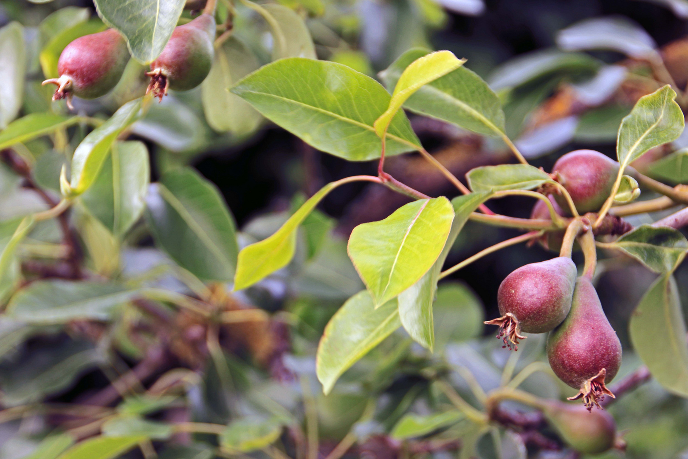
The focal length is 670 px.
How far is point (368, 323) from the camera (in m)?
0.229
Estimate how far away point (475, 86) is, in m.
0.244
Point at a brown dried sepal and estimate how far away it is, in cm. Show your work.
Pixel: (593, 391)
Endpoints: (583, 404), (606, 369)
Size in the image = √((606 − 583)² + (404 − 369)²) = 42 px
Real size ≈ 1.1 cm
Distance = focal length × real size ÷ size in the image = 670 × 1.1 ÷ 42 = 17.5 cm
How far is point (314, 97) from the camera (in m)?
0.216
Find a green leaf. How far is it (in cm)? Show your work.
Pixel: (327, 107)
Endpoints: (246, 77), (420, 146)
Size in the image = √((420 − 246)² + (146 − 77)²) = 187 px
Real size ≈ 6.1 cm
Distance = focal length × real size ÷ size in the image = 670 × 6.1 ÷ 187 = 21.9 cm
